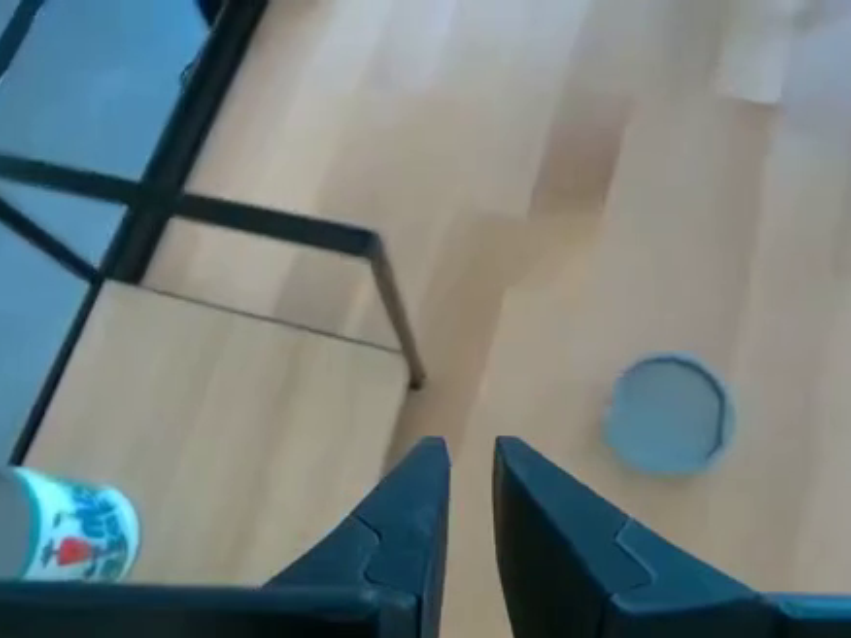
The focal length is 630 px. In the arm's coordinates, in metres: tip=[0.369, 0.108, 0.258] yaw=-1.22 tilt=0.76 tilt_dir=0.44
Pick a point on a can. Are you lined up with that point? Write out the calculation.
Can: pixel (2, 522)
Where the gripper would land if lowered straight down: (472, 576)
Error right in the picture: about -0.195 m
Error up in the picture: about 0.015 m
Picture right, in the arm's axes = (cos(yaw), sin(yaw)) = (cos(-1.22), sin(-1.22)) = (0.344, -0.939)
Picture up, in the arm's axes = (-sin(yaw), cos(yaw)) = (0.939, 0.344)
Move = error right * picture right + error up * picture up = -0.195 * (0.344, -0.939) + 0.015 * (0.939, 0.344) = (-0.053, 0.188) m
Goal = tip + move = (0.369, 0.108) + (-0.053, 0.188) = (0.316, 0.296) m
Distance to move = sqrt((-0.053)^2 + 0.188^2) = 0.195 m
Lined up (within 0.02 m)? 0.195 >= 0.02, so no
